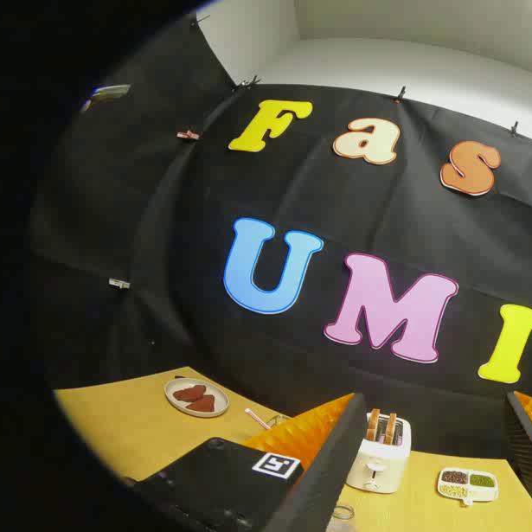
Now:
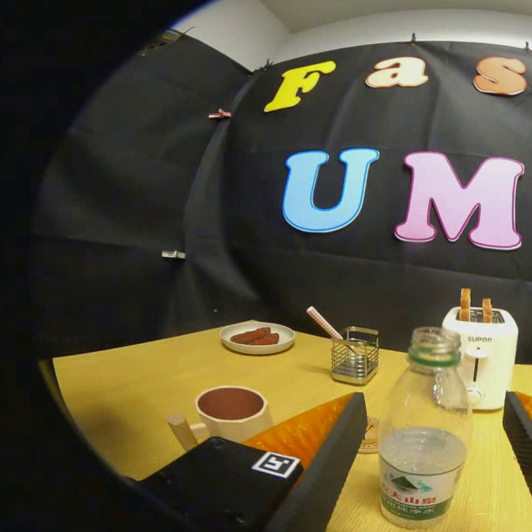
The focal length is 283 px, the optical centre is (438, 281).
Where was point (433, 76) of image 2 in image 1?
[402, 154]
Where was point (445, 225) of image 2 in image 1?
[371, 333]
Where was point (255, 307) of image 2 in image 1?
[190, 353]
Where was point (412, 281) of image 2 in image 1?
[332, 374]
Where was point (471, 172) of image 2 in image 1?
[405, 286]
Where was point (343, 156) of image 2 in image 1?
[289, 237]
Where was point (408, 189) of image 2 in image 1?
[343, 291]
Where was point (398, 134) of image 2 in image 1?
[347, 222]
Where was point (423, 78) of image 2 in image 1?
[391, 155]
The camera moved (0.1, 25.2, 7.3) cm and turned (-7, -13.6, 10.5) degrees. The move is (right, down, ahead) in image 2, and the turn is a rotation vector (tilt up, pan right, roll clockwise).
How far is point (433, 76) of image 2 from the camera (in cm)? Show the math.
Same point in image 1: (402, 154)
Lens distortion: too large to triangulate
Depth ~ 73.7 cm
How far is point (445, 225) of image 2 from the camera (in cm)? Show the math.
Same point in image 1: (371, 333)
Lens distortion: too large to triangulate
Depth ~ 74.2 cm
